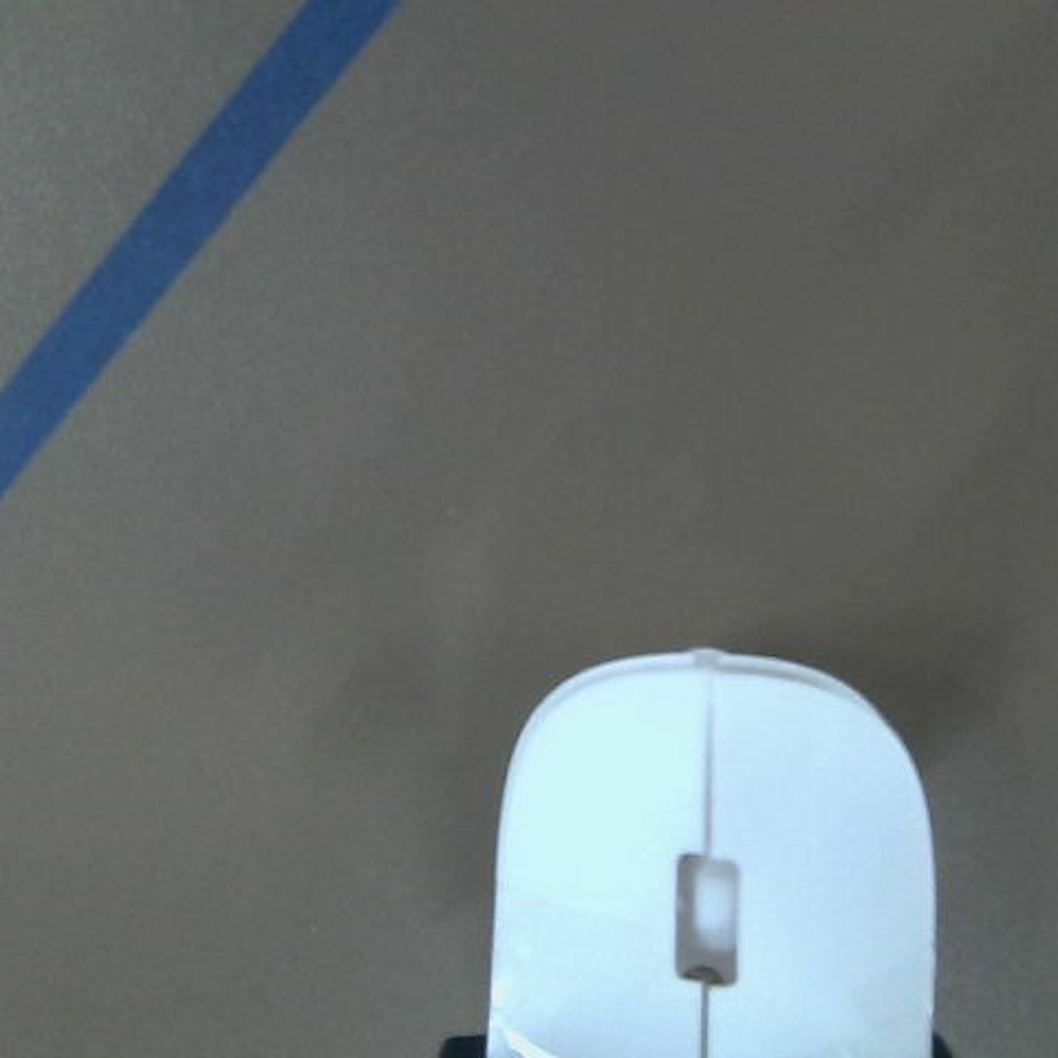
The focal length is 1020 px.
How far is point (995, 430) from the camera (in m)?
0.158
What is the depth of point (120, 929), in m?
0.186
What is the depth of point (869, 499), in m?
0.162
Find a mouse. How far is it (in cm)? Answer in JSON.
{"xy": [717, 865], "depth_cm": 13.1}
